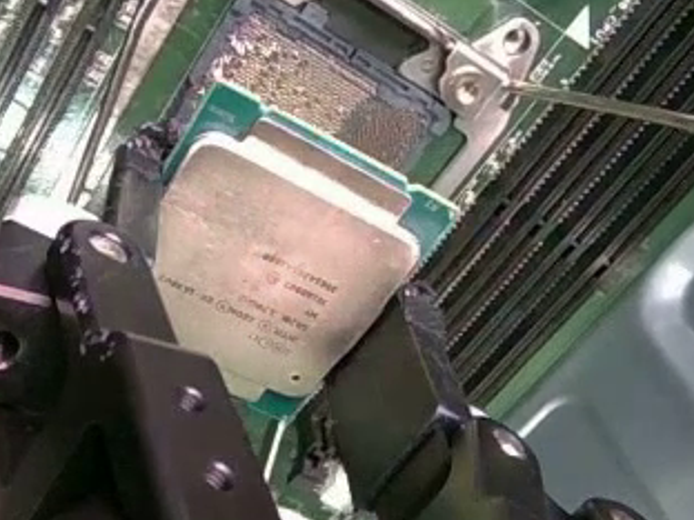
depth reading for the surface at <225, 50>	0.17 m
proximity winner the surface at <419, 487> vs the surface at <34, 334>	the surface at <34, 334>
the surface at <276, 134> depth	0.14 m
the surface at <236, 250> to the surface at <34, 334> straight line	0.05 m
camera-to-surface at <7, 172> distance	0.18 m
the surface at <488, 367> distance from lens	0.22 m
